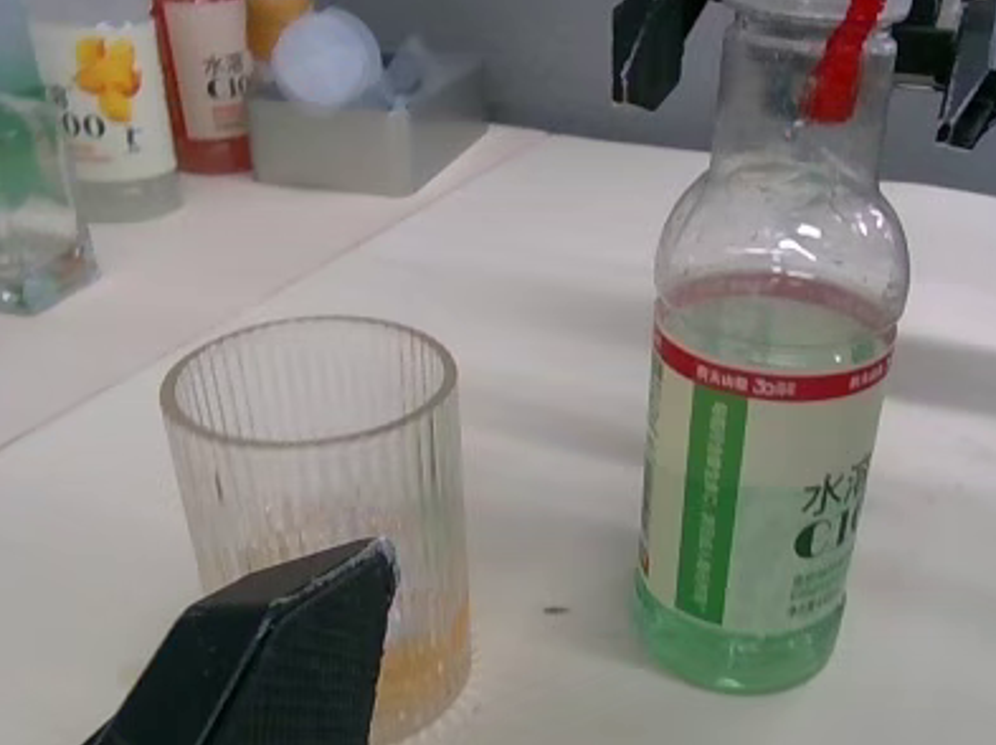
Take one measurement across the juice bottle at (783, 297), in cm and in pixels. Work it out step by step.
Physical size ~ 5.8 cm
Opposite edges: (657, 289), (903, 305)
Size in pixels = sqrt((903 - 657)**2 + (305 - 289)**2) = 247 px
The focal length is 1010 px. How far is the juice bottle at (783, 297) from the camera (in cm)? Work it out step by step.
Distance from the camera = focal length * physical size / size in pixels = 1010 * 5.8 / 247 = 23.7 cm
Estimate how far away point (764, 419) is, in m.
0.239
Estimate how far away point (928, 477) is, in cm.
38.3
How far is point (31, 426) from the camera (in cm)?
38.3
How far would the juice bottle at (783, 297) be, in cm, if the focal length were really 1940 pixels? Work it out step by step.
Distance from the camera = focal length * physical size / size in pixels = 1940 * 5.8 / 247 = 45.6 cm
